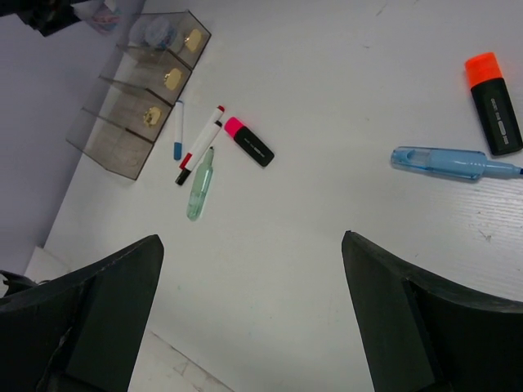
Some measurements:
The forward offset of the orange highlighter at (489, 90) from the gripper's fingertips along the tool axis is 7.4 in.
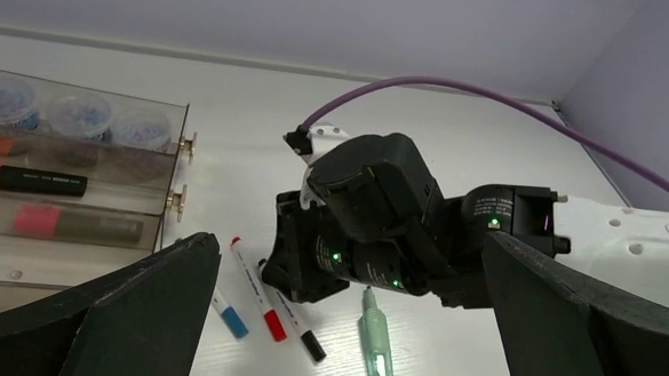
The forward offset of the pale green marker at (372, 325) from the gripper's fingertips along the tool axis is 4.3 in.
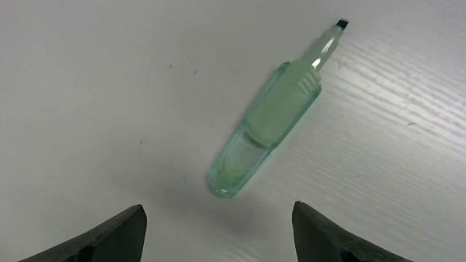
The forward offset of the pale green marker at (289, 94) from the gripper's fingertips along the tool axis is 2.7 in.
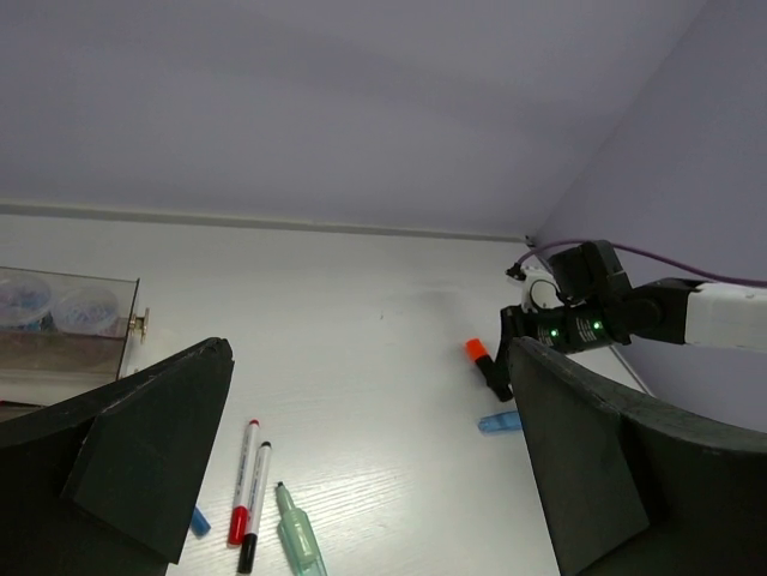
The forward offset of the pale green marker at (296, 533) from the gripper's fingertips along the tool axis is 0.8 in.
